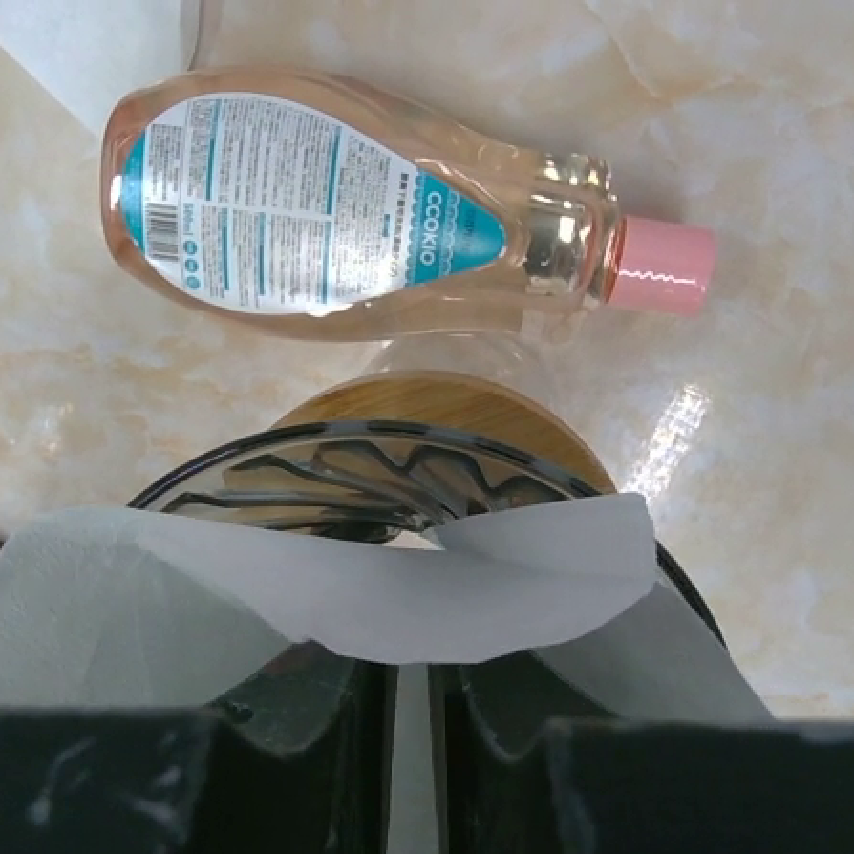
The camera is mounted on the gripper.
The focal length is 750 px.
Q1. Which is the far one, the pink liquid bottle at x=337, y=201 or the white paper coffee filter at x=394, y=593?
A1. the pink liquid bottle

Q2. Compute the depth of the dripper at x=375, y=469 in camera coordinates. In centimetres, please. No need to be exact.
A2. 11 centimetres

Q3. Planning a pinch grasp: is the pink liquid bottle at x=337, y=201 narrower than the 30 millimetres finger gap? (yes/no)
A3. no

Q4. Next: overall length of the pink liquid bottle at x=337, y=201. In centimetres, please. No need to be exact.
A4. 19 centimetres

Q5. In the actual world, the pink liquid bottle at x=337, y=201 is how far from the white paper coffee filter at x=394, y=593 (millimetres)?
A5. 170 millimetres

